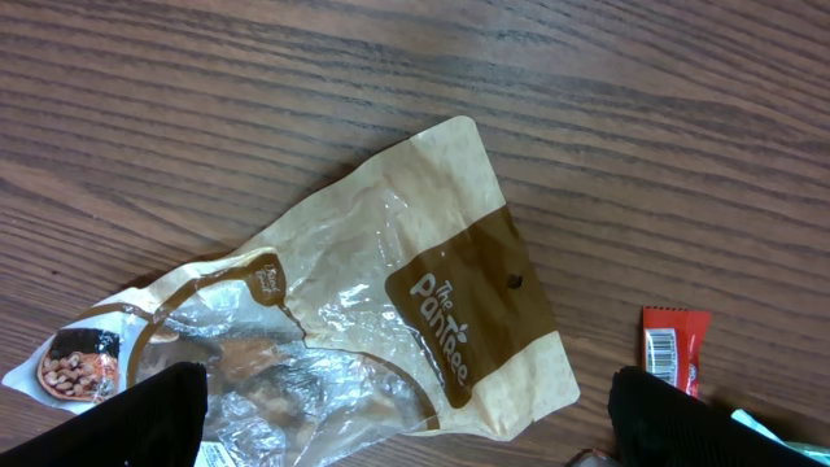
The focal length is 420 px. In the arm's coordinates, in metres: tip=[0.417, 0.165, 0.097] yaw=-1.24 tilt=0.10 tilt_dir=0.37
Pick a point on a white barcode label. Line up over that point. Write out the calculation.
White barcode label: at (662, 337)
Spot straight below the gripper: (412, 255)
Gap right in the picture ≈ 0.118 m
Gap up in the picture ≈ -0.048 m
Picture right, in the arm's axes = (cos(yaw), sin(yaw)) = (cos(-1.24), sin(-1.24)) = (0.325, -0.946)
Picture up, in the arm's axes = (-sin(yaw), cos(yaw)) = (0.946, 0.325)
Move = gap right × picture right + gap up × picture up = 0.118 × (0.325, -0.946) + (-0.048) × (0.946, 0.325) = (-0.007, -0.127) m
Target = tip + move = (0.417, 0.165) + (-0.007, -0.127) = (0.410, 0.038) m
Distance to move = √((-0.007)² + (-0.127)²) = 0.127 m
Lined up before the move (within 0.02 m)? 0.127 ≥ 0.02, so no
